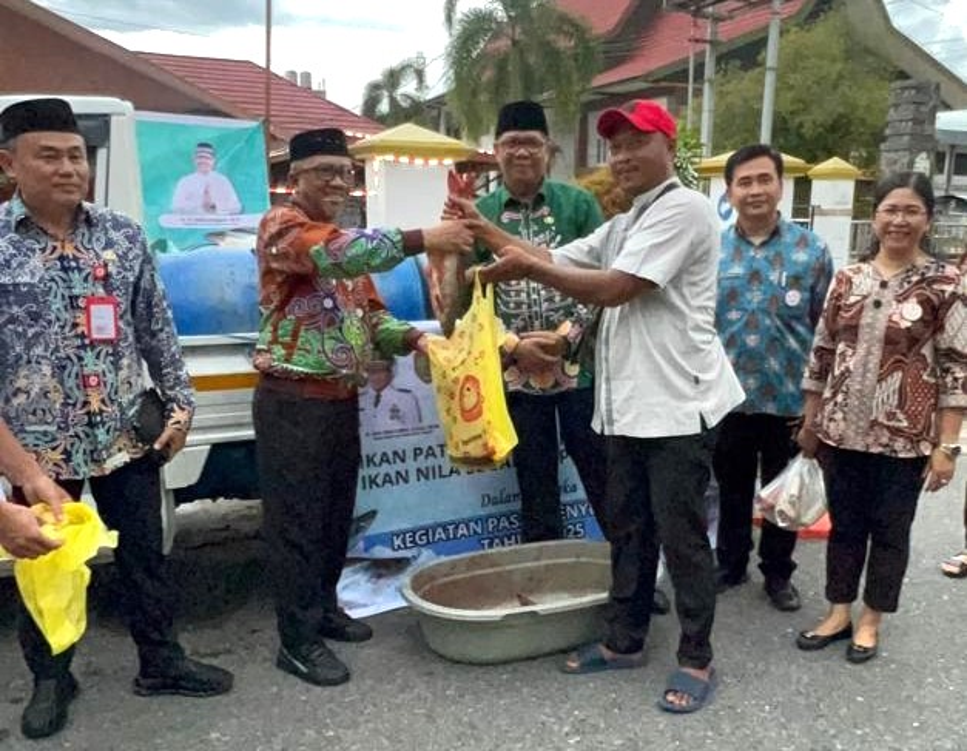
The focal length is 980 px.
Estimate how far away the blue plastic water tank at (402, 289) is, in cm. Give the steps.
Endpoints: (407, 258), (418, 321)
Real span ~ 27.1 cm
Span in the image = sqrt((418 - 407)**2 + (321 - 258)**2) = 64 px
Depth = focal length * real span / span in the image = 980 * 27.1 / 64 = 415.0 cm
